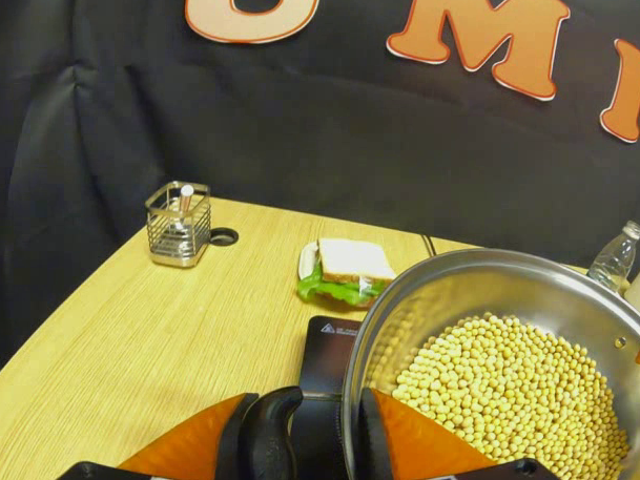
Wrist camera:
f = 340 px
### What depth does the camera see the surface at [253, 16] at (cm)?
47.1 cm

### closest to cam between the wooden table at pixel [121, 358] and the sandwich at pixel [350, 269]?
The wooden table

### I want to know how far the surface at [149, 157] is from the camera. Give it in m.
0.666 m

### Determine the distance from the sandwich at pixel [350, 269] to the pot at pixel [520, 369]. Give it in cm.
28.0 cm

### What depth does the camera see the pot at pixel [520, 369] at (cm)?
20.6 cm

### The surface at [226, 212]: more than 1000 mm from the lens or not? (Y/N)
N

